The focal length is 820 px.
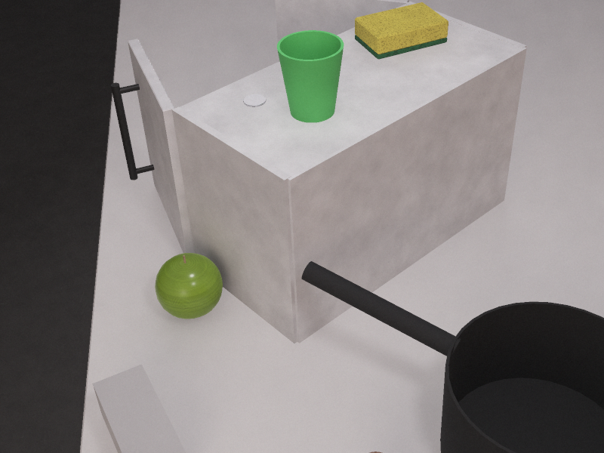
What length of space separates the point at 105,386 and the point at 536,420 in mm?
452

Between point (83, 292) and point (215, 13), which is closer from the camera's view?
point (215, 13)

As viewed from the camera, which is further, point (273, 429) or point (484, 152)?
point (484, 152)

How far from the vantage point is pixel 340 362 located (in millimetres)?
940

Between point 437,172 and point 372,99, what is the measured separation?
136mm

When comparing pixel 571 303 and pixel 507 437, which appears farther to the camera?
pixel 571 303

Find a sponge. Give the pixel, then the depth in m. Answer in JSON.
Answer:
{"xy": [401, 30], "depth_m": 0.998}

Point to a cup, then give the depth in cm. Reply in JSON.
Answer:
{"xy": [311, 75], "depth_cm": 85.2}

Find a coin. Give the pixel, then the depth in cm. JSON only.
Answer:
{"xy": [254, 100], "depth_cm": 93.5}

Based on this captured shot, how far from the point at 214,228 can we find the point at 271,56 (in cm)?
62.7

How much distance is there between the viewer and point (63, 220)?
101.04 inches

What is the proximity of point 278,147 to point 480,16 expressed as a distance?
2.981 feet

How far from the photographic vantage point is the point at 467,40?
1.035 metres

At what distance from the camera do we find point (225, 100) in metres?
0.943

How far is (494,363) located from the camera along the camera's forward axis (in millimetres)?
886

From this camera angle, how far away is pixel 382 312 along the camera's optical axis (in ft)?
2.705

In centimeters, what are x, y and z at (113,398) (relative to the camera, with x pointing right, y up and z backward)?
(-19.3, -17.6, -84.6)

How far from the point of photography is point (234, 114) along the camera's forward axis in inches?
36.12

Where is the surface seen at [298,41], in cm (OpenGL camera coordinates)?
(-0.4, 20.0, -89.5)

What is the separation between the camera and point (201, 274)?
963mm
